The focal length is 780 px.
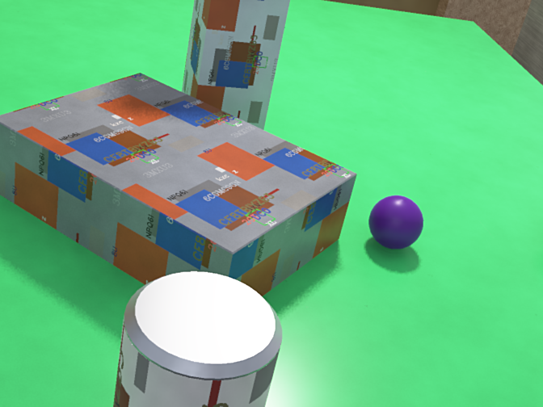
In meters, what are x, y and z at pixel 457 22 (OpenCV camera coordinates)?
(0.295, -0.288, 1.251)

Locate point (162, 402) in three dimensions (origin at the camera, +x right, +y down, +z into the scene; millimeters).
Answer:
(-42, 78, 305)

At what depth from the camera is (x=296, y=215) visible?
0.53 m

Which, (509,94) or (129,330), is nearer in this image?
(129,330)

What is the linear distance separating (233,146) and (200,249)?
0.427 feet

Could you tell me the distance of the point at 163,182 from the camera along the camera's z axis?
52.7 centimetres

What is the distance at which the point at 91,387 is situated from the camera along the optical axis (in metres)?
0.44

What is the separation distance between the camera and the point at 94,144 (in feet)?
1.82

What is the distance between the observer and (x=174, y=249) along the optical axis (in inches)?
19.61

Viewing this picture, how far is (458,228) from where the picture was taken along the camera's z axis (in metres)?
0.68

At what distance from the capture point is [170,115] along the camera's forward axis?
619 mm

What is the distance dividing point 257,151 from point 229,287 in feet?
0.87

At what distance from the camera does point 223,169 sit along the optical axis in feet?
1.83

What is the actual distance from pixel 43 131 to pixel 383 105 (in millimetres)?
444

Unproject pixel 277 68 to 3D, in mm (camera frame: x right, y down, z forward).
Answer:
(7, -160, 927)

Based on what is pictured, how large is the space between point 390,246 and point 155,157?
0.20 meters

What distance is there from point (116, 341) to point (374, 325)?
17.7cm

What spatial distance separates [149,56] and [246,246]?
463mm

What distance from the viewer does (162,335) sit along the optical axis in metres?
0.30
